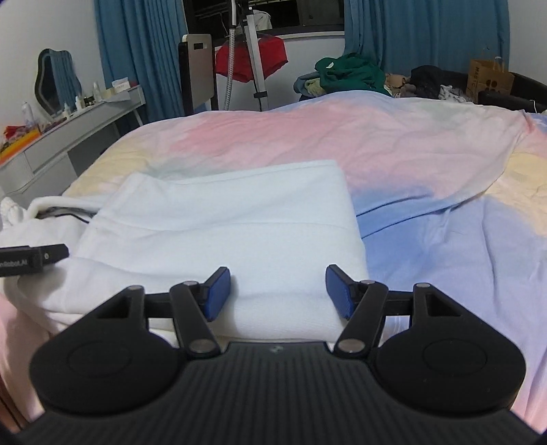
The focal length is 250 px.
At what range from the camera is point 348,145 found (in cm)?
40.8

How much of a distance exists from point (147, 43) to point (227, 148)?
1775 millimetres

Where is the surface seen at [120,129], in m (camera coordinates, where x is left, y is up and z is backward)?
(1.382, 0.740, -1.812)

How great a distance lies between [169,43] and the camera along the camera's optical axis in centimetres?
144.3

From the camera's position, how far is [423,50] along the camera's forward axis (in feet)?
4.172

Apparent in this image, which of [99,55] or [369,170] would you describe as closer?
[369,170]

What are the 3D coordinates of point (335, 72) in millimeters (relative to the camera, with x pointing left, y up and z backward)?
(-307, 773, -1204)

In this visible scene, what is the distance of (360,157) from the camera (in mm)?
376

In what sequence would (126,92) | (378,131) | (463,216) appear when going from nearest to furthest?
1. (463,216)
2. (378,131)
3. (126,92)

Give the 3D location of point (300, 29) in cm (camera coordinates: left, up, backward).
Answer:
(-14.6, 129.1, -142.9)

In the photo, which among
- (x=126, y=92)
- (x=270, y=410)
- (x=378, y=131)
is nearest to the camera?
(x=270, y=410)

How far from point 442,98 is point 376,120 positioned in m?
1.012

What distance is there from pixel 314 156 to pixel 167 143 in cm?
35.4

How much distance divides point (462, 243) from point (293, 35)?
1.744 meters

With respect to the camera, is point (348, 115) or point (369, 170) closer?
point (369, 170)

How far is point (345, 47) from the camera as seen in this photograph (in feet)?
4.580

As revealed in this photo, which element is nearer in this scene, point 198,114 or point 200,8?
point 198,114

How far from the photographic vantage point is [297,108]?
0.572 m

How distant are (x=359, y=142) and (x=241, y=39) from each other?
3.471 feet

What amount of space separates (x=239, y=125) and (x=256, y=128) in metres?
0.055

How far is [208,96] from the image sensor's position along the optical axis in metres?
1.218

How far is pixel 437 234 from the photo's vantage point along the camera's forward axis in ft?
0.788

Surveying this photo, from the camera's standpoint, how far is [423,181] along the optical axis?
313mm
